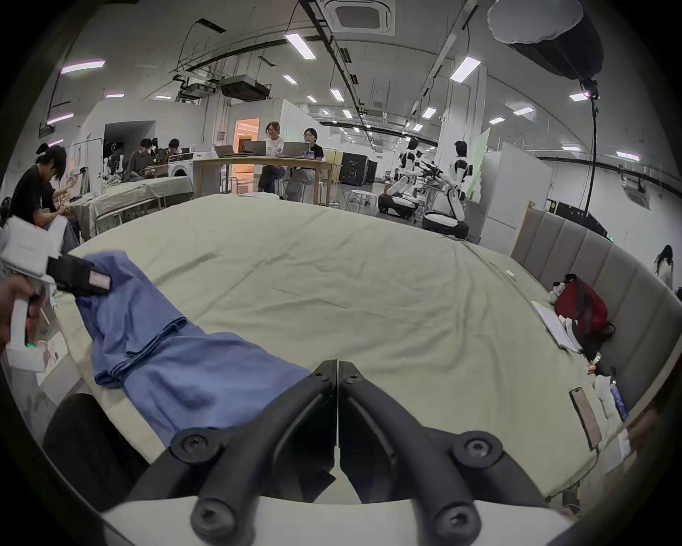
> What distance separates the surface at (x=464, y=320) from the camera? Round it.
Approx. 15 in.
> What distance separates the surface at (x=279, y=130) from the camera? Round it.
Approx. 91 in.
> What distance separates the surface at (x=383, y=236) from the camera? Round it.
Approx. 30 in.
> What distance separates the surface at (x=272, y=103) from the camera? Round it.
Approx. 199 in.
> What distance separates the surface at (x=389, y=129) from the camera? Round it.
Approx. 271 in.
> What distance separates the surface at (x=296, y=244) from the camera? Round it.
Approx. 23 in.
